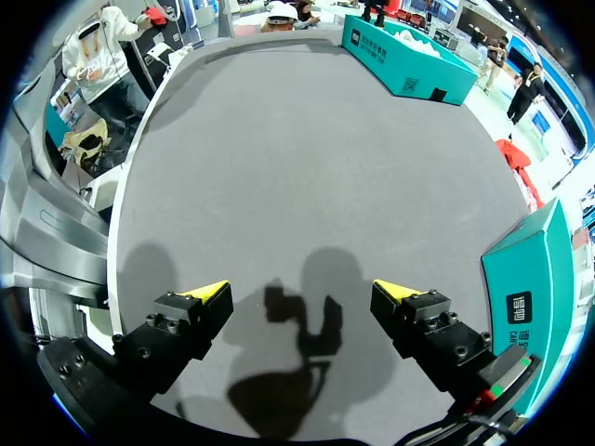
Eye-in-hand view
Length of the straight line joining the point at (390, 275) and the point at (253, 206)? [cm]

The point at (253, 206) lies at a distance from the point at (390, 275) of about 20.2 cm.

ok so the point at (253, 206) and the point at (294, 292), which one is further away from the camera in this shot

Comparing the point at (294, 292) and the point at (253, 206), the more distant object is the point at (253, 206).

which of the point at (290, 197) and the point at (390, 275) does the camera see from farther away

Looking at the point at (290, 197) and the point at (390, 275), the one further back is the point at (290, 197).

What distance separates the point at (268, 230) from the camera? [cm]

The distance between the lens and the point at (268, 230) is 24.7 cm.

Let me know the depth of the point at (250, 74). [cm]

From where the picture was taken, the point at (250, 74) is about 40.3 cm away.

